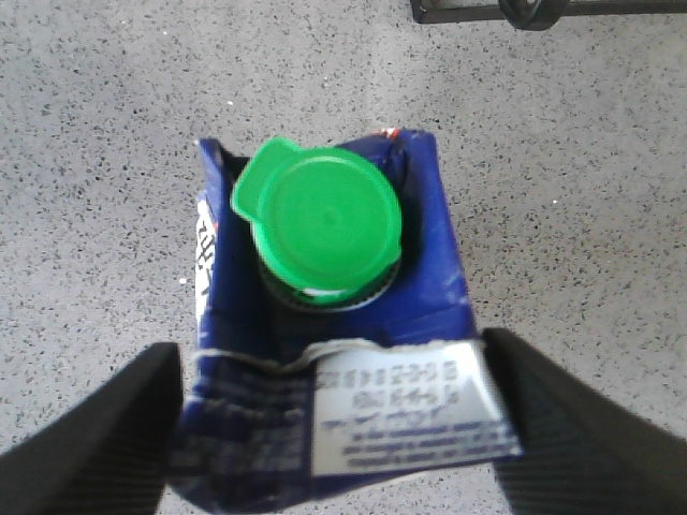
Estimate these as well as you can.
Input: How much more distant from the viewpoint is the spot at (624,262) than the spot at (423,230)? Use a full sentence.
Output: The range offset of the spot at (624,262) beyond the spot at (423,230) is 220 millimetres.
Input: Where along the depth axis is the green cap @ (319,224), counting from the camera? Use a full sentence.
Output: The range from the camera to the green cap @ (319,224) is 107 millimetres.
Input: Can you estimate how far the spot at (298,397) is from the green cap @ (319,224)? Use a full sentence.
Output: From the green cap @ (319,224) to the spot at (298,397) it is 34 millimetres.
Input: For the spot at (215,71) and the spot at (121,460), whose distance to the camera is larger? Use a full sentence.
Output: Of the spot at (215,71) and the spot at (121,460), the more remote from the camera is the spot at (215,71).
